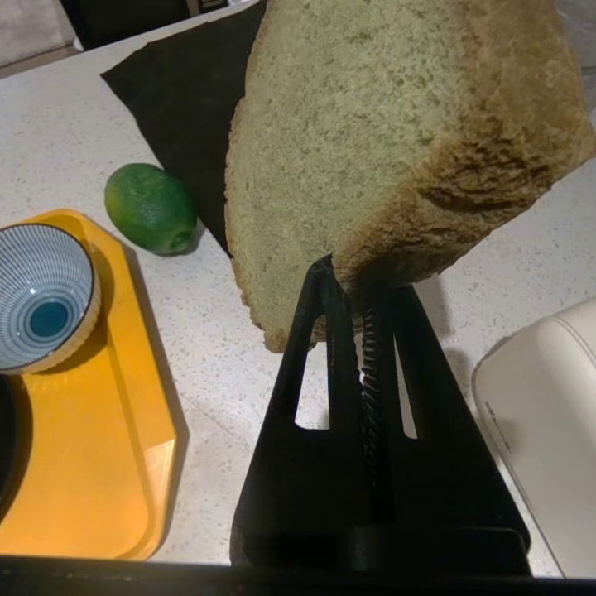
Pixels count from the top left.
* **width of the lime:** 7.7 cm
* **the tray at (x=88, y=507) to the lime at (x=147, y=199) straight line:** 22.7 cm
